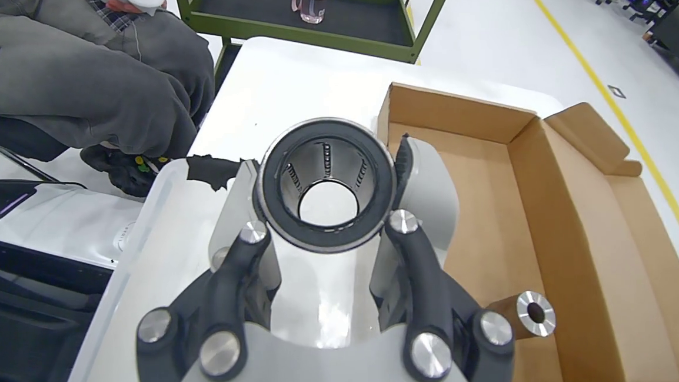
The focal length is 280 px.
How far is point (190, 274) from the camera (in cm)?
27.1
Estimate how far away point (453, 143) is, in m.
0.415
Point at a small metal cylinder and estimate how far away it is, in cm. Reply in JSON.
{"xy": [529, 313], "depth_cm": 25.6}
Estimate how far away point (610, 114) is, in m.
1.624
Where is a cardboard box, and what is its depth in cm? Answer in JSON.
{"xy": [558, 216], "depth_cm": 31.7}
